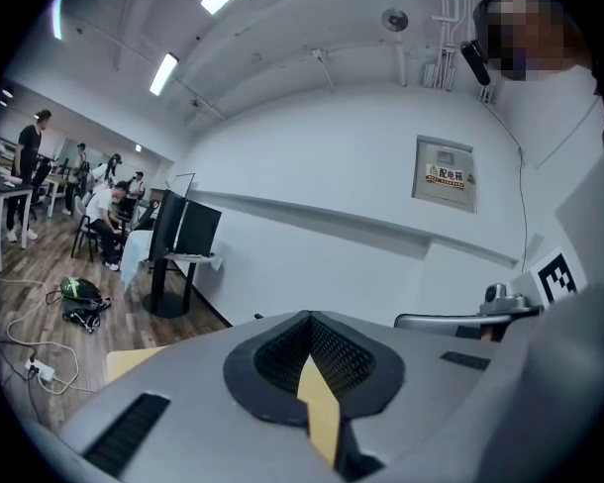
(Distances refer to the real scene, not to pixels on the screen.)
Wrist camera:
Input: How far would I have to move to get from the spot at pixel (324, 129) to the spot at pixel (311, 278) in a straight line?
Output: 4.5 feet
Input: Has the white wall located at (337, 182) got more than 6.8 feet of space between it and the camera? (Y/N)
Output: N
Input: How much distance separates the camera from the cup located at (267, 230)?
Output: This photo doesn't show any cup.
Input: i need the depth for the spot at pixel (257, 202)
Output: 5.2 feet
